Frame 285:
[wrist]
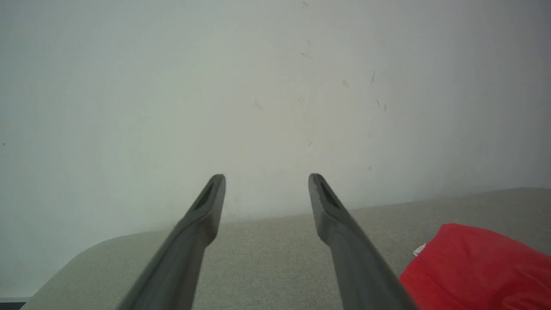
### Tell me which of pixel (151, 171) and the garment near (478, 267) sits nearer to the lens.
the garment near (478, 267)

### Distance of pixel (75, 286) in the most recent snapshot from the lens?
around 0.322 m

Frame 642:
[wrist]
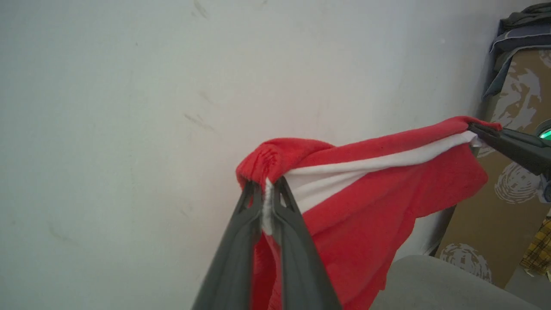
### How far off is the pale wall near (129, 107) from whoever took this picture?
around 0.155 m

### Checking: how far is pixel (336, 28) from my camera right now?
around 0.260 m

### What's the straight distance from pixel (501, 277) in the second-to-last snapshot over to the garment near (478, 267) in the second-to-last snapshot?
around 0.019 m

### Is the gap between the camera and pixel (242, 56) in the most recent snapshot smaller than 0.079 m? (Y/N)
N

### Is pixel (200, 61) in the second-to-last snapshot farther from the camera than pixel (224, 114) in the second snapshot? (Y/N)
Y

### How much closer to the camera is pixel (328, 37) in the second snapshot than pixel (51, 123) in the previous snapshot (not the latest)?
0.195 m

